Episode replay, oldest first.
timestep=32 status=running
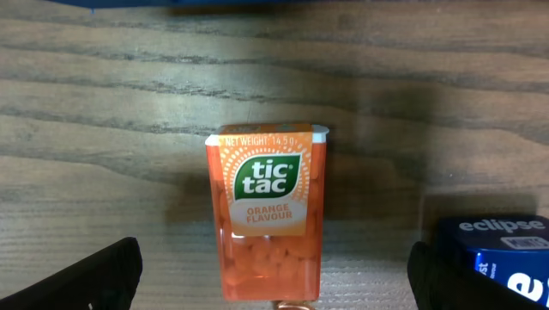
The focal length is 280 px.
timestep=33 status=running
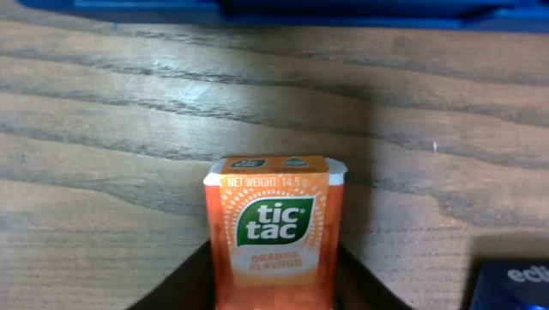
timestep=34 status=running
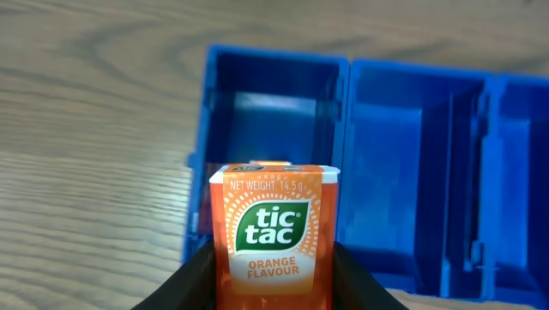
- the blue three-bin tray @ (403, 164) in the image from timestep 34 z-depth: 0.258 metres
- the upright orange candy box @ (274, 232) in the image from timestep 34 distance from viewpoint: 0.080 metres
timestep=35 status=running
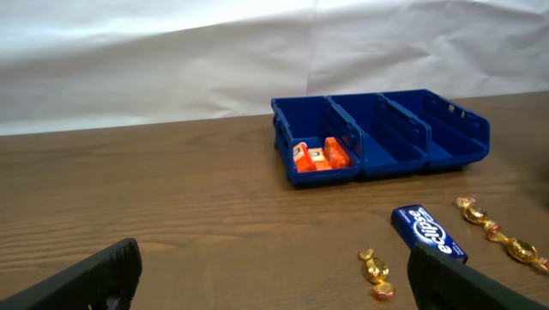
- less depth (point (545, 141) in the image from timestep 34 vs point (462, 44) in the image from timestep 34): point (545, 141) in the image from timestep 34
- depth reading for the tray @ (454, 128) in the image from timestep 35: 0.445 metres
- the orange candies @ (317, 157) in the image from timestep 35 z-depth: 0.431 metres
